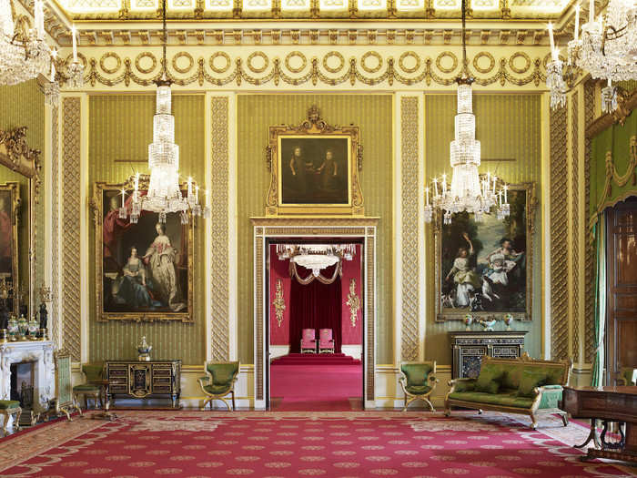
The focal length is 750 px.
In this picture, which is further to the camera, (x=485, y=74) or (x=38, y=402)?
(x=485, y=74)

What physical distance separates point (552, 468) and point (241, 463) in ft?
10.2

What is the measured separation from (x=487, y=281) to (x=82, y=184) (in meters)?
6.79

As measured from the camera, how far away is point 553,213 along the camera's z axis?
12281mm

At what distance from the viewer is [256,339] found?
40.2ft

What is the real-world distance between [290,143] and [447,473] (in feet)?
21.9

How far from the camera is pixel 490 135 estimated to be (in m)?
12.5

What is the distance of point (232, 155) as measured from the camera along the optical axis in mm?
12367

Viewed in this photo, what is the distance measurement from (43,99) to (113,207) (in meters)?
2.01

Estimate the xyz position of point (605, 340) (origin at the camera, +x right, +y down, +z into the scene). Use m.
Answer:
(4.25, 1.51, 11.18)

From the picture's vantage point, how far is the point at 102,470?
7.39m

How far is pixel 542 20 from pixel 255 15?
4.62 m

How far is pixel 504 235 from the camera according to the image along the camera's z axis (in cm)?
1233

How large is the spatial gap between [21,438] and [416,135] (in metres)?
7.39

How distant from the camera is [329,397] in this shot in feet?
44.4

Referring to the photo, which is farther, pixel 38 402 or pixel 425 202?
pixel 425 202

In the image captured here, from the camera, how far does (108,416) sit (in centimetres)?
1077

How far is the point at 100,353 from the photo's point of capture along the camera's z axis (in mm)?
12273

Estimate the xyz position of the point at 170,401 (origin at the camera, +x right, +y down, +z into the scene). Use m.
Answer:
(-2.35, 2.57, 11.98)

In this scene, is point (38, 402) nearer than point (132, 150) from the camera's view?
Yes

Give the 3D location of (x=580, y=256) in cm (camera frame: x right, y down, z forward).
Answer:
(410, 27, 1181)
